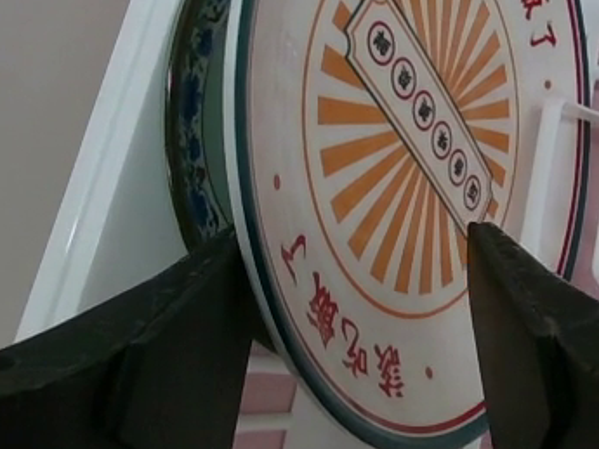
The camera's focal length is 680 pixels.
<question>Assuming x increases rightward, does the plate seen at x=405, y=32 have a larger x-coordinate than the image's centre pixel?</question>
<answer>yes</answer>
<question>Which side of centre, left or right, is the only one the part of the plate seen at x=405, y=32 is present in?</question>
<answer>right</answer>
